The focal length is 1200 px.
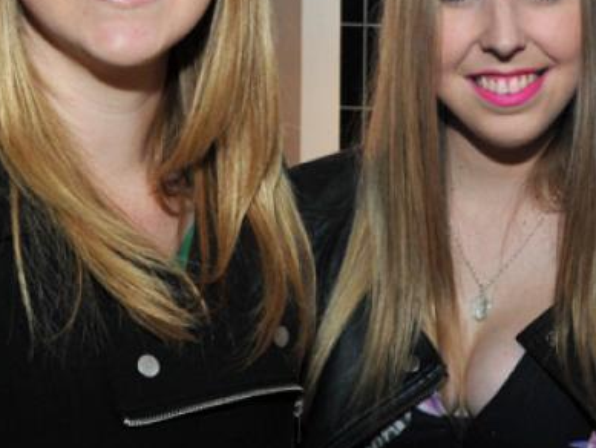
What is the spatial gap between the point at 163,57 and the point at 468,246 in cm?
74

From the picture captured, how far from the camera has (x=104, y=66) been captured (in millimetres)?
1546

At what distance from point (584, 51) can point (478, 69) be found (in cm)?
18

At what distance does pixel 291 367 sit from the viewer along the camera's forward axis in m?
1.60

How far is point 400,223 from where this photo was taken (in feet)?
6.76

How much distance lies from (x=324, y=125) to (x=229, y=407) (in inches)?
87.5

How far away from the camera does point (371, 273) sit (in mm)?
2044

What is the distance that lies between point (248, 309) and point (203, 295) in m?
0.07

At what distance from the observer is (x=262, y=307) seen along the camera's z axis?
1602mm

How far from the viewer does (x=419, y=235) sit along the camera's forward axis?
6.72 feet

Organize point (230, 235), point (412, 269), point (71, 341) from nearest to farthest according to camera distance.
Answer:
1. point (71, 341)
2. point (230, 235)
3. point (412, 269)

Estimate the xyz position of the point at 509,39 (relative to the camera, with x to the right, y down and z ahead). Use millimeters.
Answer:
(339, -296, 1888)

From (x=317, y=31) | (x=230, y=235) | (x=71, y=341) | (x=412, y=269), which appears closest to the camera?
(x=71, y=341)

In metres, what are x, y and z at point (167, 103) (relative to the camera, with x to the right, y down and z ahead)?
(-0.19, -0.17, 1.74)

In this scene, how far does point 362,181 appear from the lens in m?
2.14

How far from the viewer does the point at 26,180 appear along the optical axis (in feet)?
4.64

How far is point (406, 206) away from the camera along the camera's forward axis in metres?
2.06

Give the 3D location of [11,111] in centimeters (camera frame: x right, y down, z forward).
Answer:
(-33, -13, 143)

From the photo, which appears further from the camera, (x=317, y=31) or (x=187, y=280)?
(x=317, y=31)

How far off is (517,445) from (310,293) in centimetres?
40

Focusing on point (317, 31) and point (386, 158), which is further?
point (317, 31)

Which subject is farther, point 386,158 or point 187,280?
point 386,158

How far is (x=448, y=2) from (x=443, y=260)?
1.45 feet
